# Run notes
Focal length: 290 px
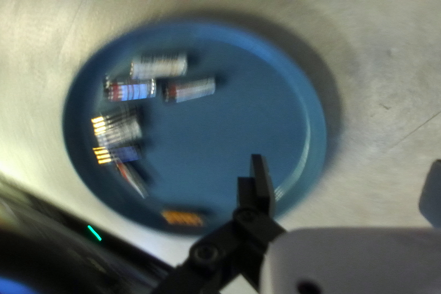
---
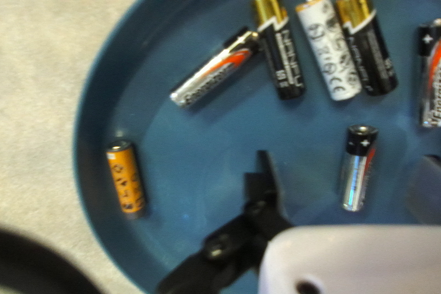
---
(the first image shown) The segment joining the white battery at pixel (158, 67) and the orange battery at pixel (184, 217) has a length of 17.9 centimetres.
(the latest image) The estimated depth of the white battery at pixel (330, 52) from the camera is 12.9 centimetres.
